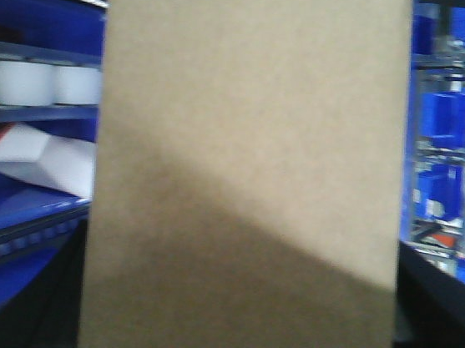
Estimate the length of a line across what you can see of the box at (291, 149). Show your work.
Real span ≈ 5.9 cm
Endpoints: (97, 139), (402, 156)
Span in pixels = √((402 − 97)² + (156 − 139)²) = 305 px
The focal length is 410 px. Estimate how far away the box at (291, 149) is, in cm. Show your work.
Depth = focal length × real span ÷ span in pixels = 410 × 5.9 ÷ 305 = 7.9 cm
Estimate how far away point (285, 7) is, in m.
0.076
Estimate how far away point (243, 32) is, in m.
0.076
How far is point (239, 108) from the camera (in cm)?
7.5
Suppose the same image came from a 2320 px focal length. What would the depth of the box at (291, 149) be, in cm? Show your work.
Depth = focal length × real span ÷ span in pixels = 2320 × 5.9 ÷ 305 = 44.9 cm
